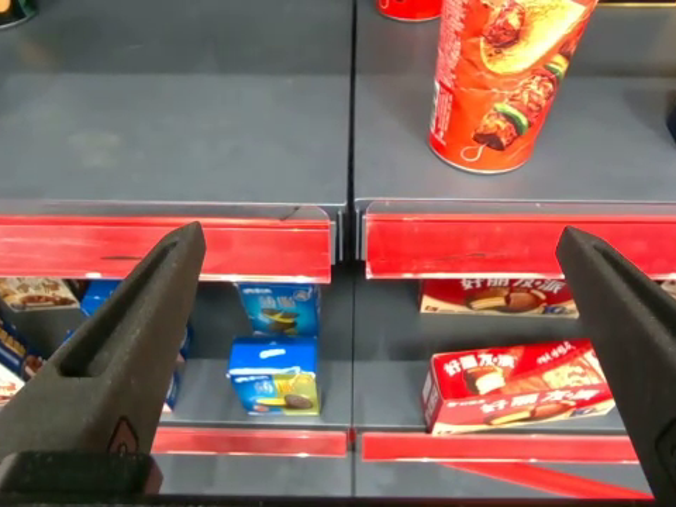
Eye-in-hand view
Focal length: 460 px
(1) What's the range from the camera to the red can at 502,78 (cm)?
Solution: In this image, the depth of the red can at 502,78 is roughly 23.1 centimetres.
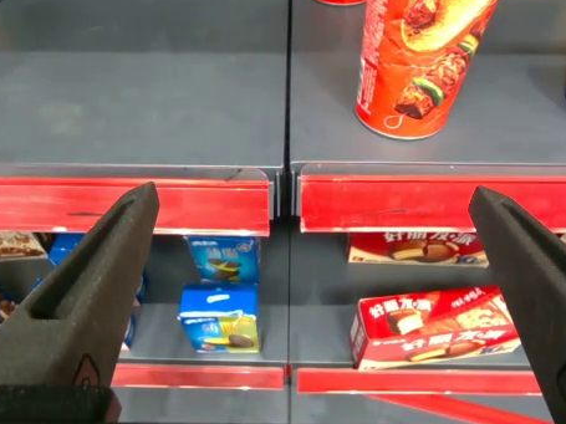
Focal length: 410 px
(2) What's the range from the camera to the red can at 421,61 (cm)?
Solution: In this image, the depth of the red can at 421,61 is roughly 23.5 centimetres.
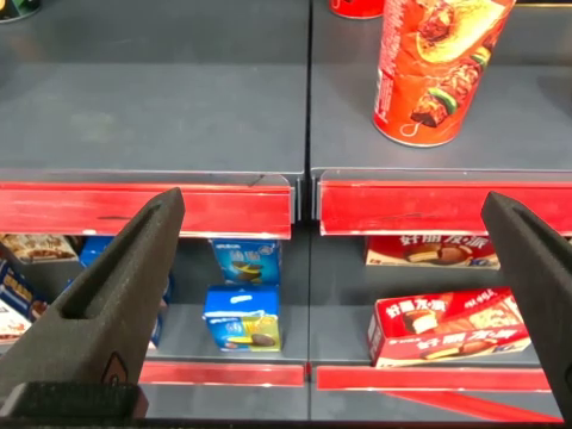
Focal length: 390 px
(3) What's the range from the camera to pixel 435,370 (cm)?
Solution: In this image, the depth of pixel 435,370 is roughly 55.7 centimetres.
